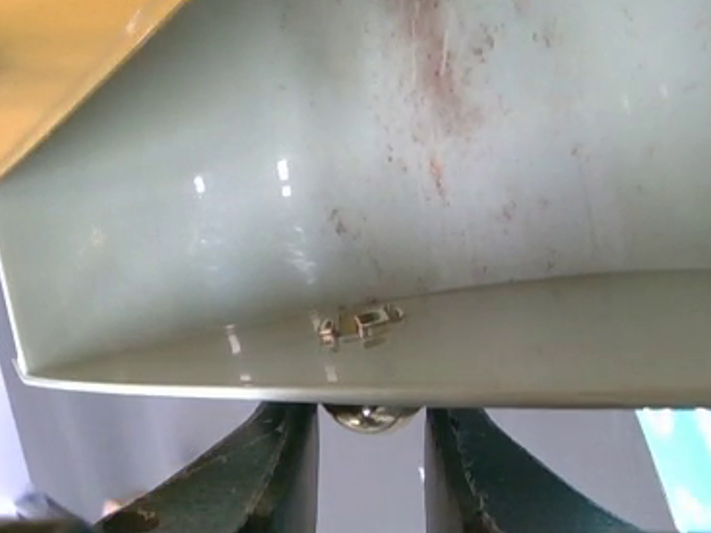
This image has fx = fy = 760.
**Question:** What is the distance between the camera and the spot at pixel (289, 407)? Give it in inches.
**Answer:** The camera is 4.5 in from the spot at pixel (289, 407).

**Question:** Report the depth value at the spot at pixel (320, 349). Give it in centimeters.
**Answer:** 15.0 cm from the camera.

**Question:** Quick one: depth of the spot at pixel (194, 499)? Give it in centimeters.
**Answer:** About 8.2 cm.

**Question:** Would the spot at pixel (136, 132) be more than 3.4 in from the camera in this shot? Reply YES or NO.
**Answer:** YES

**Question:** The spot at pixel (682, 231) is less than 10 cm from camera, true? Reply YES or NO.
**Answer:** NO

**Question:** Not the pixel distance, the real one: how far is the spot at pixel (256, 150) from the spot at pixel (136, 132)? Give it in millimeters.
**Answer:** Roughly 32 mm in a straight line.

